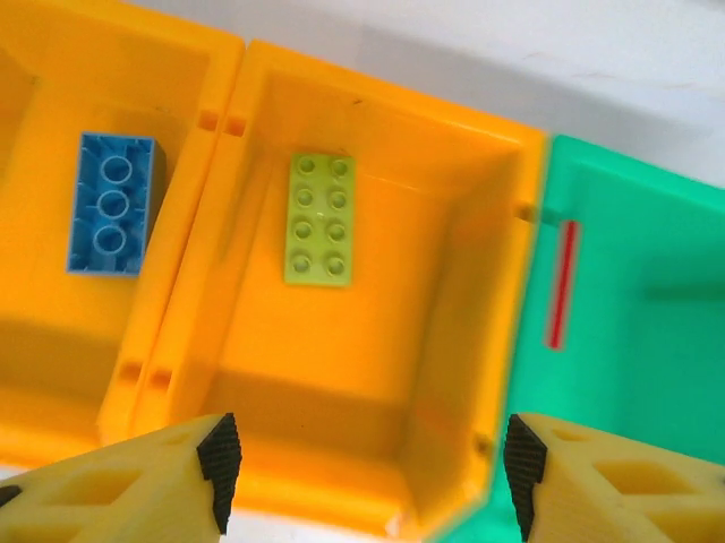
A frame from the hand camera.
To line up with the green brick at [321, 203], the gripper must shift left.
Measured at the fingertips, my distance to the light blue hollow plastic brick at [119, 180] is 17.4 cm.
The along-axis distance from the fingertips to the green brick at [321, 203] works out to 13.6 cm.
